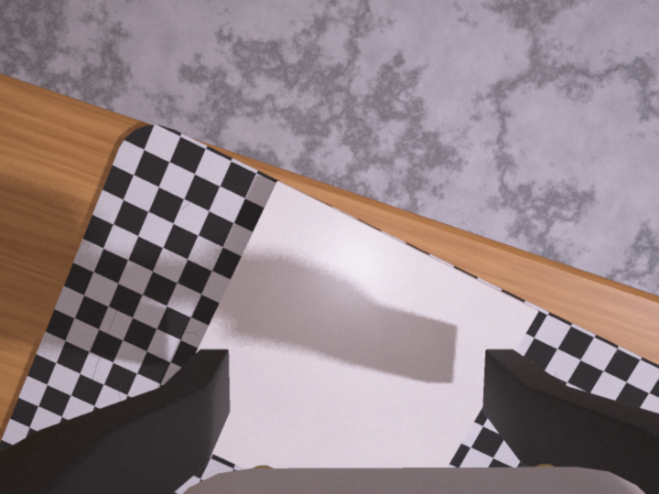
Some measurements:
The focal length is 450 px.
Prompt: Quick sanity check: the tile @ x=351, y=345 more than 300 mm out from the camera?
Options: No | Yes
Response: No

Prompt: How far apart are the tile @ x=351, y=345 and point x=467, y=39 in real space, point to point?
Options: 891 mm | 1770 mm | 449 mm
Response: 891 mm

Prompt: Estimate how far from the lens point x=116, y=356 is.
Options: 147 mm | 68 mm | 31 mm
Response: 147 mm

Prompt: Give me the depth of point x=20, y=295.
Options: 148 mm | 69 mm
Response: 148 mm

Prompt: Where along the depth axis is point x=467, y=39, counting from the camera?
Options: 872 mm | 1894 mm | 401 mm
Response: 872 mm

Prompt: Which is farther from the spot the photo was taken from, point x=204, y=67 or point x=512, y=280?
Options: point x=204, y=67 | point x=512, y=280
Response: point x=204, y=67

